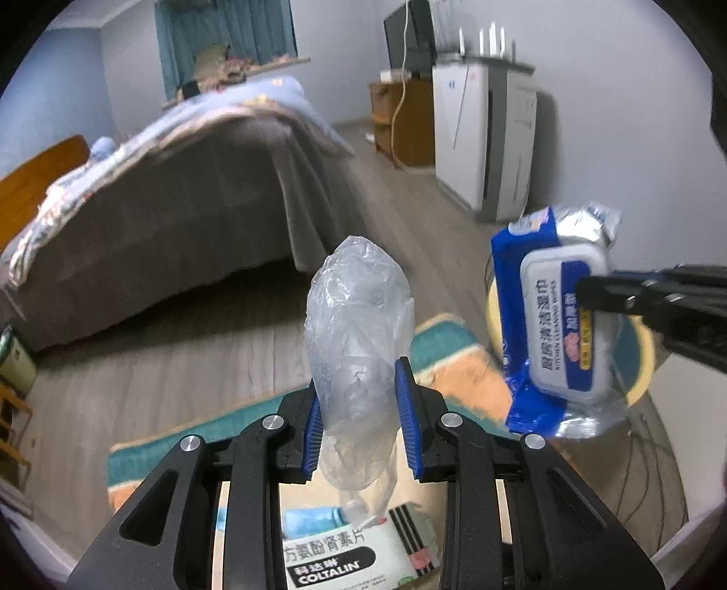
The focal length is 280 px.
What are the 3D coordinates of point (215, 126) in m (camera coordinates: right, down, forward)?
(-0.301, -0.350, 0.428)

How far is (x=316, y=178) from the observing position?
53.1cm

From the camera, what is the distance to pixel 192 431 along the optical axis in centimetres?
24.4

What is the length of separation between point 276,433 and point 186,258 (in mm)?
648

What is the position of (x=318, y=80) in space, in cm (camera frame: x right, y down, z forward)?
(-46.3, -223.0, 217.4)

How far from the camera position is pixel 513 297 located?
6.55 inches

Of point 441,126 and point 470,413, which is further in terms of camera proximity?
point 441,126

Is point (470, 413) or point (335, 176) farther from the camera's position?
point (335, 176)

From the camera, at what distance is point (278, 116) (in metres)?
0.458

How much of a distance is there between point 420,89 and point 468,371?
136.7 cm

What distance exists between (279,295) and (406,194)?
2.355 ft

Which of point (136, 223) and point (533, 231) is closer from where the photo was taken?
point (533, 231)

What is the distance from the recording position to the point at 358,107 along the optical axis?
2.449 metres

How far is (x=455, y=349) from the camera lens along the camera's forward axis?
29.4 centimetres

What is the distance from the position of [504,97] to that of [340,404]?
0.937 metres

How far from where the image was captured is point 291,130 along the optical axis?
469 mm

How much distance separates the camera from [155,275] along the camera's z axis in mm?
572
